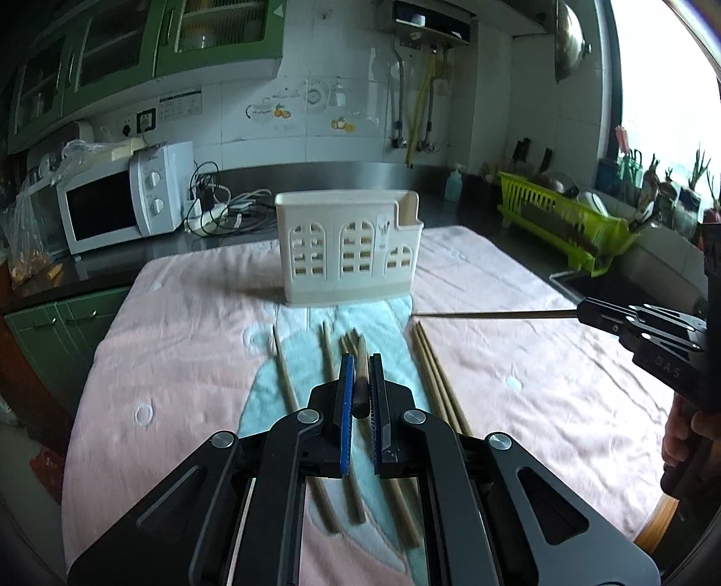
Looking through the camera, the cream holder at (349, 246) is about 34.4 cm away.
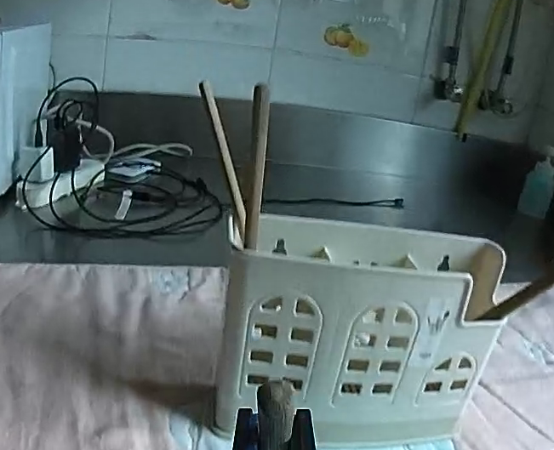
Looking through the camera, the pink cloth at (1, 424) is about 30.7 cm away.
